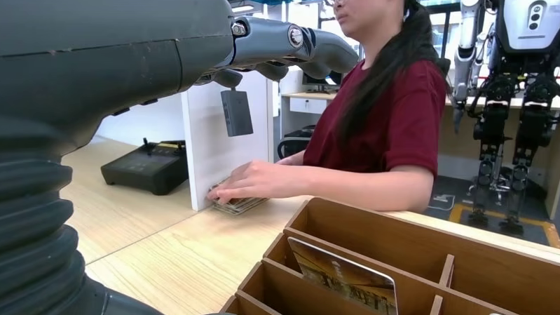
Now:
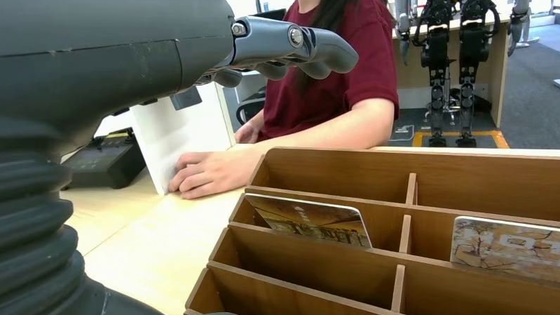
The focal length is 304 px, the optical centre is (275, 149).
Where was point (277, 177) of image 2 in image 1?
[315, 224]
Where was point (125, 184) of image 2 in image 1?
[164, 192]
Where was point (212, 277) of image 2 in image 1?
[237, 306]
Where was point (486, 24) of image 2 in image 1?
[551, 109]
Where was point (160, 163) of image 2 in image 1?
[203, 180]
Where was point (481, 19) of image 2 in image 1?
[547, 104]
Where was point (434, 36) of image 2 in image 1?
[491, 111]
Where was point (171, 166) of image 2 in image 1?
[212, 185]
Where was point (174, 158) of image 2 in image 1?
[217, 178]
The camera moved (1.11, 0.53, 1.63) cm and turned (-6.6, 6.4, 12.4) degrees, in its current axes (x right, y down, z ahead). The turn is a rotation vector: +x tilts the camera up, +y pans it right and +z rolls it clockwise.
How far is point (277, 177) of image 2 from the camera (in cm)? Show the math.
Same point in image 1: (315, 224)
Lens distortion: small
Corrected for the turn = (315, 224) rotated by (6.6, -6.4, -12.4) degrees = (292, 181)
Shift in x = 292 − 277 = 15 px
Pixels from centre = 292 − 275 = 17 px
Depth = (focal length × move right − pixels from centre × move ahead) ÷ shift = (304 × 1.11 − 17 × 1.63) ÷ 15 = (337.44 − 27.71) ÷ 15 = 309.73 ÷ 15 = 20.6 cm
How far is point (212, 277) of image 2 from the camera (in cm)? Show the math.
Same point in image 1: (237, 306)
Lens distortion: small
Corrected for the turn = (237, 306) rotated by (6.6, -6.4, -12.4) degrees = (235, 274)
Shift in x = 235 − 212 = 23 px
Pixels from centre = 235 − 275 = -40 px
Depth = (focal length × move right − pixels from centre × move ahead) ÷ shift = (304 × 1.11 − (-40) × 1.63) ÷ 23 = (337.44 − (-65.2)) ÷ 23 = 402.64 ÷ 23 = 17.5 cm
